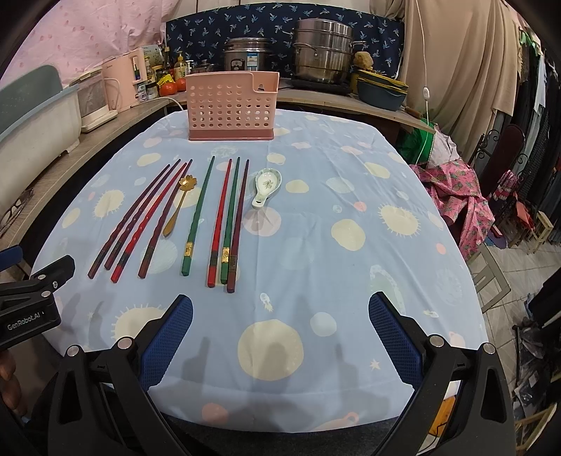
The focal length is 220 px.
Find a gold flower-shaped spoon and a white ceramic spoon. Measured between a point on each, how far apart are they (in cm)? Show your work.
Gold flower-shaped spoon: at (179, 205), depth ≈ 27.0 cm
White ceramic spoon: at (265, 184), depth ≈ 30.7 cm
Difference in the image plane ≈ 12.0 cm
Depth difference = 30.7 - 27.0 = 3.7 cm
Distance = √(difference in the image plane² + depth difference²) = √(12.0² + 3.7²) = 12.6 cm
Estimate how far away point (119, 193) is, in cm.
28.2
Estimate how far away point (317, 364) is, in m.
0.152
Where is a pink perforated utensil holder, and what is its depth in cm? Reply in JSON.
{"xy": [231, 105], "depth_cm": 36.0}
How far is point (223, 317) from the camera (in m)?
0.176
